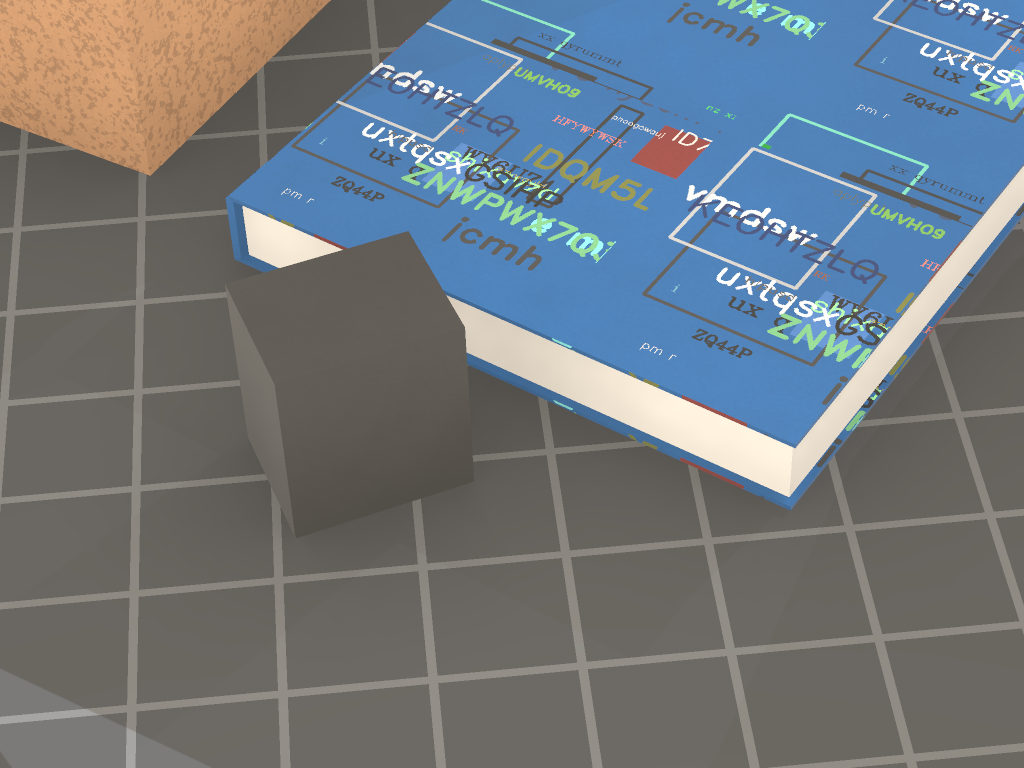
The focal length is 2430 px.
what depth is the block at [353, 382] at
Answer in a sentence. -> That's 43.6 cm.
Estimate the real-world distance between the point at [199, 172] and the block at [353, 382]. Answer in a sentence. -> They're about 11.7 cm apart.
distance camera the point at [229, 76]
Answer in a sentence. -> I'd estimate 55.1 cm.
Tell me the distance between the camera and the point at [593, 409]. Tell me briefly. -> 47.8 cm, roughly.
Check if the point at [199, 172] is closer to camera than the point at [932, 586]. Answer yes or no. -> No.
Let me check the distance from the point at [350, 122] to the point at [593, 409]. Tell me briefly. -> Estimated: 8.8 cm.
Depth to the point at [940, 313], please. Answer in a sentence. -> Its depth is about 49.5 cm.
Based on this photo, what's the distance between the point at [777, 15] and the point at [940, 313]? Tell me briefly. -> Looks like 8.6 cm.
